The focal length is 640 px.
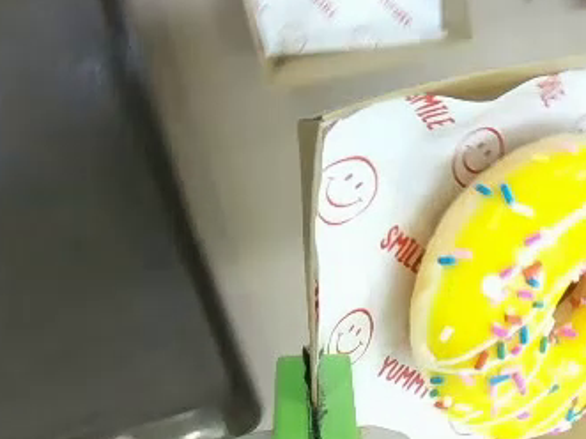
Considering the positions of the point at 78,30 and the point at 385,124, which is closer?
the point at 385,124

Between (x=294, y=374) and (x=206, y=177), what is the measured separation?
11.14 inches

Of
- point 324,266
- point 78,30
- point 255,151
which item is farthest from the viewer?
point 255,151

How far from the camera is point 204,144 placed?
39.5cm

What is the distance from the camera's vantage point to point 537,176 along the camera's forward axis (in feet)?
0.480

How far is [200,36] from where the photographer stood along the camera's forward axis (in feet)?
1.223

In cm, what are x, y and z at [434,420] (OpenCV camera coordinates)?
(4.0, 5.8, 17.6)

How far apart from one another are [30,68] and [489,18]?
294mm

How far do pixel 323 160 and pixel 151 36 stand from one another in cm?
27.0

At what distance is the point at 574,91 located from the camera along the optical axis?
0.503 ft

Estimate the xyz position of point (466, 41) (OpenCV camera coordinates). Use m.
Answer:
(0.114, -0.117, 0.402)

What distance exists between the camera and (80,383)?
43.0cm

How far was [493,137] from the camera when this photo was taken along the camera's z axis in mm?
148

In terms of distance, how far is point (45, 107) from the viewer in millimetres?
362

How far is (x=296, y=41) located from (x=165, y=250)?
0.508 feet

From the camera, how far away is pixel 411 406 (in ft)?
0.563

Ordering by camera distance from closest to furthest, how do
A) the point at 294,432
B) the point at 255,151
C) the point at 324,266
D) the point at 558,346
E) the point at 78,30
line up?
the point at 294,432, the point at 324,266, the point at 558,346, the point at 78,30, the point at 255,151

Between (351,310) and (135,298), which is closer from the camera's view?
(351,310)

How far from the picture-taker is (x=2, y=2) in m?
0.339

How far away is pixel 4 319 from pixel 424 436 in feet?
1.067

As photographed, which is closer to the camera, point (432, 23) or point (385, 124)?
point (385, 124)

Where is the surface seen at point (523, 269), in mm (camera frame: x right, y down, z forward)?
(55, 12, 146)

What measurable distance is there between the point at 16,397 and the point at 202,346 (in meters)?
0.144
